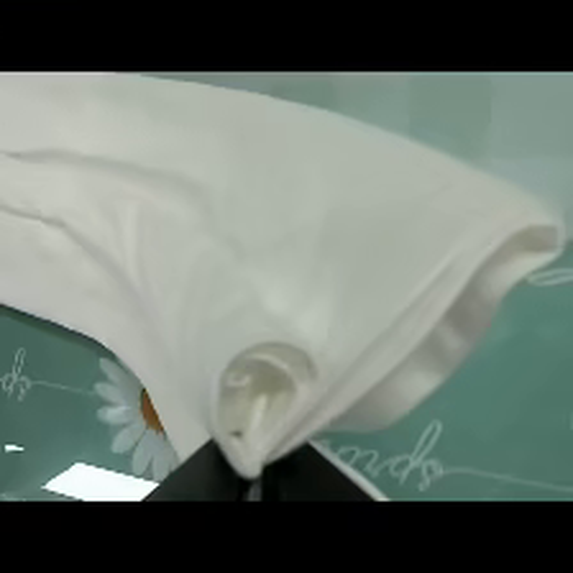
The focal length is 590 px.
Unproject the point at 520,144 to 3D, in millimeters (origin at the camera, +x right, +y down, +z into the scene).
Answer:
(138, -88, 299)

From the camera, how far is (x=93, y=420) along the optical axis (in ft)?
1.50

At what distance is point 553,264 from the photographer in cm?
30.1

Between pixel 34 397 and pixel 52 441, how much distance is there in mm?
39

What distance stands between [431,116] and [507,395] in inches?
6.18

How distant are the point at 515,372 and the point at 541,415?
26 millimetres

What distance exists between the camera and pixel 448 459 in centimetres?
34.1

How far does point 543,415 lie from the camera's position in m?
0.32

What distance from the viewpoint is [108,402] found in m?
0.45

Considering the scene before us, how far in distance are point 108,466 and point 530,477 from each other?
0.30 m

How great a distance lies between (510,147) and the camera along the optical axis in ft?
0.99

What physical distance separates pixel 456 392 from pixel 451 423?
19mm

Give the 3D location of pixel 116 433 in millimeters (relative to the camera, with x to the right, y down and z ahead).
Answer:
(-102, 89, 450)

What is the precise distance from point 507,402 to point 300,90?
0.697 ft

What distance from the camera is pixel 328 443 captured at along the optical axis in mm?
372

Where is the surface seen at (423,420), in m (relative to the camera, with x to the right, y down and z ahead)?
(0.102, 0.060, 0.344)

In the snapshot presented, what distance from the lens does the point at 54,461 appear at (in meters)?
0.48

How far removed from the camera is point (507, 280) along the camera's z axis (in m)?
0.31
